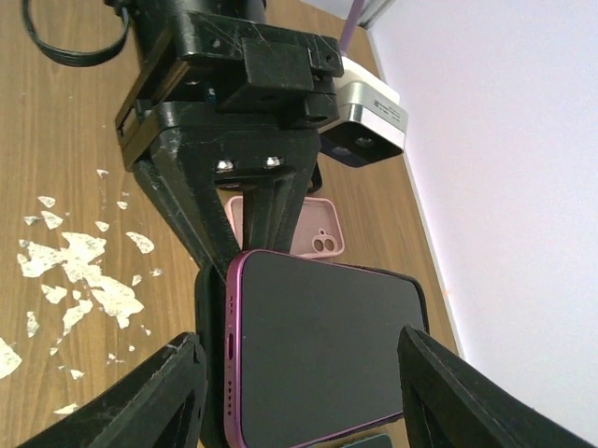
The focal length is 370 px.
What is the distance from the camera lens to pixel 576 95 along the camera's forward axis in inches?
17.61

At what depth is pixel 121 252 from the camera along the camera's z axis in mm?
327

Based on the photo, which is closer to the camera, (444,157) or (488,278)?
(488,278)

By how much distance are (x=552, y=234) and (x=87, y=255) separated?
532 millimetres

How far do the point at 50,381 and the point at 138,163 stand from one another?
0.22 metres

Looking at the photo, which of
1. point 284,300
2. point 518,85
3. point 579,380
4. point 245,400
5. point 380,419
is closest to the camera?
point 245,400

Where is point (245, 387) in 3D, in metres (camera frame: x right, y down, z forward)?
(-0.018, 0.054, 0.121)

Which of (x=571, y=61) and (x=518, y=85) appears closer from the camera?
(x=571, y=61)

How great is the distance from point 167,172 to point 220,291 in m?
0.05

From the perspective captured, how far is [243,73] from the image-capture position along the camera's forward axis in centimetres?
11.2

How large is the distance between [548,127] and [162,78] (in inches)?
20.26

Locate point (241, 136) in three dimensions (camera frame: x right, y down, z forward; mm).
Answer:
(-22, -33, 135)

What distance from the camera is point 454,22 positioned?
1.911ft

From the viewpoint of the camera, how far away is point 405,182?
606 millimetres

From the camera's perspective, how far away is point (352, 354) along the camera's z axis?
0.17m

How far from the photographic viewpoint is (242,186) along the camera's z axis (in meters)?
0.17

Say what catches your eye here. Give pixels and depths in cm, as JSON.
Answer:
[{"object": "pink case", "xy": [322, 241], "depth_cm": 45.9}, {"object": "phone", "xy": [322, 346], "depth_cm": 15.3}]

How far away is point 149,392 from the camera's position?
0.07m
